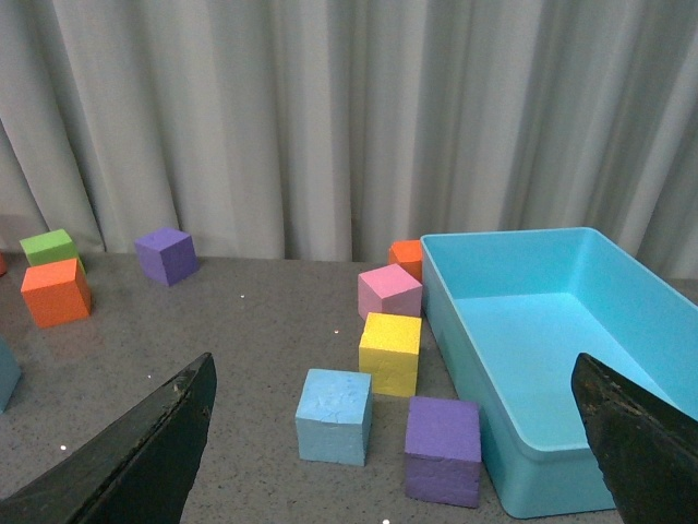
Which would the camera see as farther away: the light blue bin at (551, 480) or the spot at pixel (350, 443)?
The spot at pixel (350, 443).
Nearer to camera: the spot at pixel (83, 297), or the purple cube at (443, 450)?
The purple cube at (443, 450).
Work out how far the spot at pixel (98, 211) is from the camera's viewpoint.
71.0 cm.
If you measured straight from the light blue bin at (551, 480) to the purple cube at (443, 450) with a ruler, what would you get?
7.8 cm.
Which one is farther, camera-wise: the spot at pixel (656, 176) or the spot at pixel (431, 379)?
The spot at pixel (656, 176).
